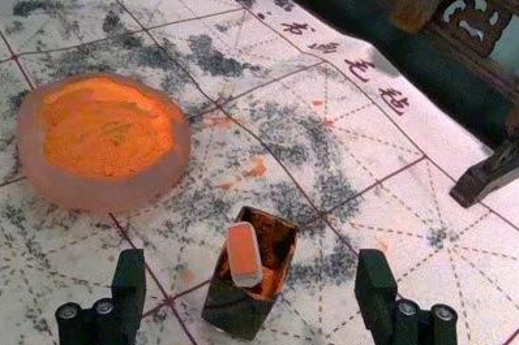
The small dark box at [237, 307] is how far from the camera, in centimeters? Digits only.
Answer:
20.5
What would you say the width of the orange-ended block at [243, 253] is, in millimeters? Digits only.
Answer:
12
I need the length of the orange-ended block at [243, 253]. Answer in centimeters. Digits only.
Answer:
2.4
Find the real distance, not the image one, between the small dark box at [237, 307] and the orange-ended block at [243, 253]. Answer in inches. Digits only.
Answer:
1.5
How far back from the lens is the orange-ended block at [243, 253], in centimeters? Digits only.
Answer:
18.0
